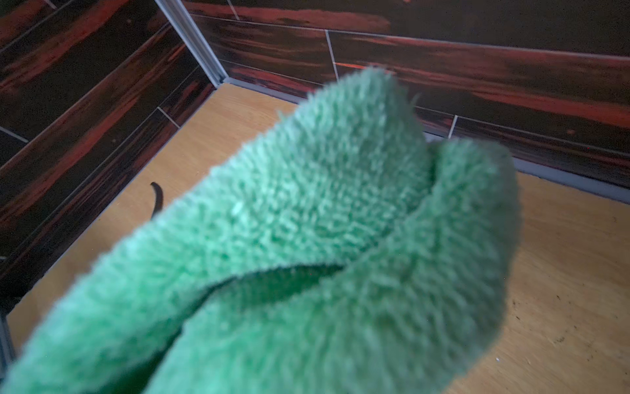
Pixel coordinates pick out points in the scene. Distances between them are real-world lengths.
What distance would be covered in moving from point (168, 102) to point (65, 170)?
0.925ft

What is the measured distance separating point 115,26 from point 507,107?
78.1 centimetres

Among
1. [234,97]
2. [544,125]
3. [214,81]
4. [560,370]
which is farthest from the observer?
[214,81]

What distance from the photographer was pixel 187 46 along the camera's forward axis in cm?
61.9

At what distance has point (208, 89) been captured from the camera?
712mm

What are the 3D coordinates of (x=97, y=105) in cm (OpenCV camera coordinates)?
(-52.6, -19.9, 52.3)

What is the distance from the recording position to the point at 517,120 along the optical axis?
0.31 metres

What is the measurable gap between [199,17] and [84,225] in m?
0.59

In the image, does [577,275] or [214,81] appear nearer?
[577,275]

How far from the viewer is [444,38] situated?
0.911 ft

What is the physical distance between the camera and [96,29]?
477mm

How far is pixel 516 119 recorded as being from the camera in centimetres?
30.6

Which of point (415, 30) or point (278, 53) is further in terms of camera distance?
point (278, 53)

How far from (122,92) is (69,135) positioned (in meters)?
0.15

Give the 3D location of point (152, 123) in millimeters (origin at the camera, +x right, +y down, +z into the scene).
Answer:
(-473, -191, 626)

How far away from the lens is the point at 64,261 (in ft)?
1.66

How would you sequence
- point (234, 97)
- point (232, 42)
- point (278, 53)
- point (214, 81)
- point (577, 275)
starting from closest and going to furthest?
1. point (577, 275)
2. point (278, 53)
3. point (232, 42)
4. point (234, 97)
5. point (214, 81)

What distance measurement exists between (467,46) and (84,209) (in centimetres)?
87.9

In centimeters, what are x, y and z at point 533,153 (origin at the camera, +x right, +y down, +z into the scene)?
(32.5, -5.9, 33.1)

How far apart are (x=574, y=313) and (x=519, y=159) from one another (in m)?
0.21

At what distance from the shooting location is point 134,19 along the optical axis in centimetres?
51.4

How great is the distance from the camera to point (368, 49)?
0.35 metres

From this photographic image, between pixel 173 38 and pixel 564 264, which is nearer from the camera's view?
pixel 564 264
